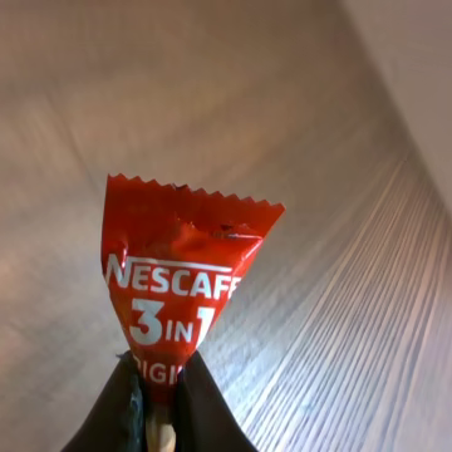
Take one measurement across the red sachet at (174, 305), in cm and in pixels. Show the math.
True size ≈ 4.6 cm
Edges: (156, 402), (197, 189)
Apparent size = √((197 − 156)² + (402 − 189)²) = 217 px
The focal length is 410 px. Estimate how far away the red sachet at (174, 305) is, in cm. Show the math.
Distance = focal length × true size ÷ apparent size = 410 × 4.6 ÷ 217 = 8.7 cm
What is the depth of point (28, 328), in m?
0.181
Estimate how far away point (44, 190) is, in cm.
20.3
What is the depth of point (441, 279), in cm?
48.3
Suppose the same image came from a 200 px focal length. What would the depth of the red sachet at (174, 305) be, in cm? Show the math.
Distance = focal length × true size ÷ apparent size = 200 × 4.6 ÷ 217 = 4.2 cm
